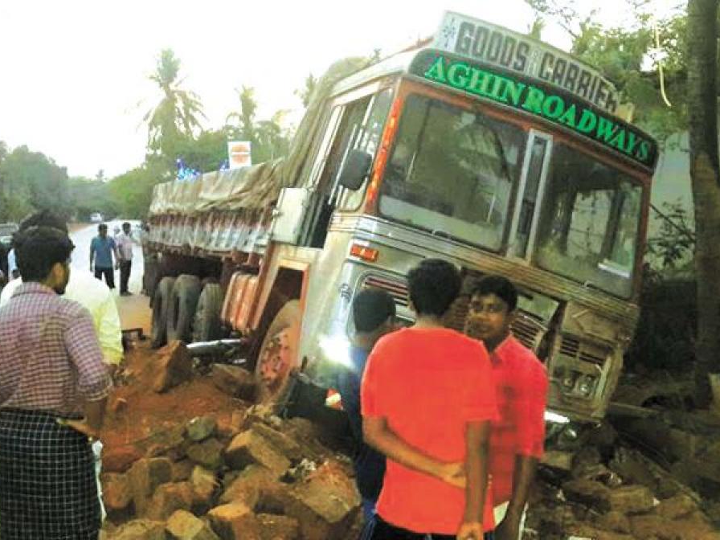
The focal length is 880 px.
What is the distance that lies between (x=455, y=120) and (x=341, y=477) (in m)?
2.34

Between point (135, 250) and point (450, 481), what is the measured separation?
3372 cm

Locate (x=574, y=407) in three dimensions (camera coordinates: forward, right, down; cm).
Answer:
(593, 143, 92)

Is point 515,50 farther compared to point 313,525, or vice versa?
point 515,50

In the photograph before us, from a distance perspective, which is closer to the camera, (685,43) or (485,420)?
(485,420)

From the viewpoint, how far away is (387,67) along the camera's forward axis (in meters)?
5.83

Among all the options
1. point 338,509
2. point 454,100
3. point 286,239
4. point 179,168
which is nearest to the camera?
point 338,509

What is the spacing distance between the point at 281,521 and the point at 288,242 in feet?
9.07

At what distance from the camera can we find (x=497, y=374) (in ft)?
9.82

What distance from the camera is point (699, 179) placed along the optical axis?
7.38m

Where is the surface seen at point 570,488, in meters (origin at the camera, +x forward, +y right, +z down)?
(5.77, 1.36, 1.42)

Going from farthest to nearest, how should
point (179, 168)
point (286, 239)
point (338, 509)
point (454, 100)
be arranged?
point (179, 168) > point (286, 239) > point (454, 100) > point (338, 509)

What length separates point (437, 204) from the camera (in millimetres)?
5595

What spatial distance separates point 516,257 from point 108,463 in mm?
2883

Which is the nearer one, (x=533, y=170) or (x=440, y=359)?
(x=440, y=359)

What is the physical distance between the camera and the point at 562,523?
17.5 ft

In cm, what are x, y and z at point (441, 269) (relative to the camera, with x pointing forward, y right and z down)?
(266, 24, 0)

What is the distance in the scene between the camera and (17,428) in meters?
2.85

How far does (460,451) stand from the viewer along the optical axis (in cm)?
252

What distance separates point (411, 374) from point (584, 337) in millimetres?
3651

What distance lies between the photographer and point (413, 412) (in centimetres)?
252

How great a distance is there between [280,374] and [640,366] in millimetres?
6026

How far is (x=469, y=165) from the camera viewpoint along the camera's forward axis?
5634 millimetres
